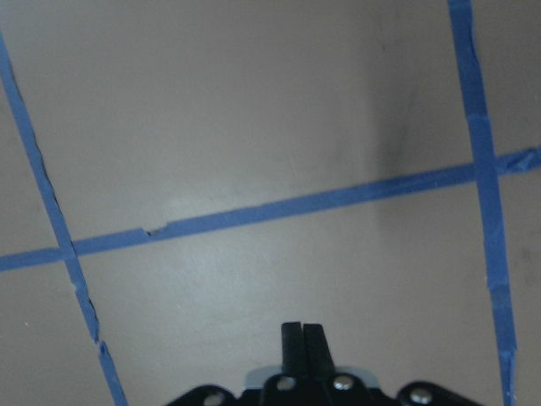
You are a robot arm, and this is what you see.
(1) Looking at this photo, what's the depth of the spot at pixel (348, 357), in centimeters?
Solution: 24.5
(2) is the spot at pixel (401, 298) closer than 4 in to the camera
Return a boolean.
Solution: false
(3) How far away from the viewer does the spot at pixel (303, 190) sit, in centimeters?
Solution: 22.5
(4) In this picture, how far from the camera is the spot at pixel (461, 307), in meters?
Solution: 0.226
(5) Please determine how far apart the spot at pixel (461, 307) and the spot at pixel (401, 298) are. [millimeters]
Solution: 32
